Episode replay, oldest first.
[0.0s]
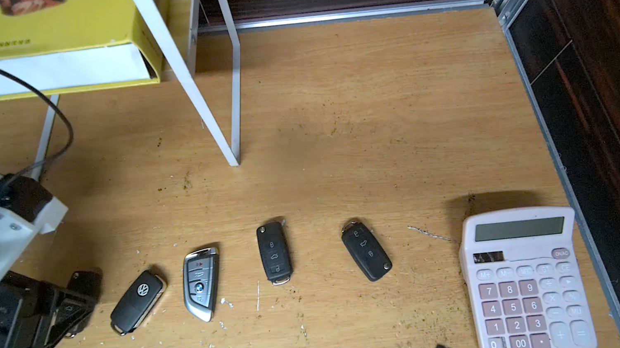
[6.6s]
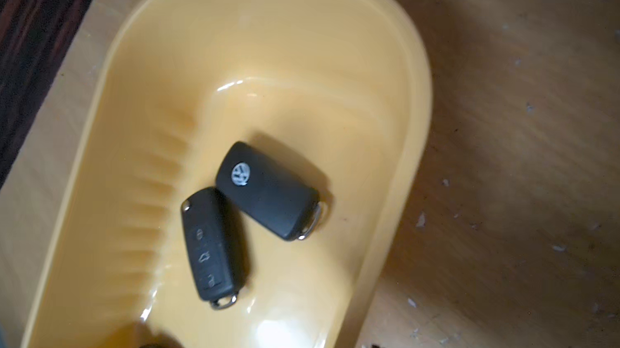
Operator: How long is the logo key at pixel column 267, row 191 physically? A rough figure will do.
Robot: 7 cm.
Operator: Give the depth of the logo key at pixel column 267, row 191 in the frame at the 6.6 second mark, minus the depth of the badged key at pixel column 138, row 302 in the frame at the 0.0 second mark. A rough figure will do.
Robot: -16 cm.
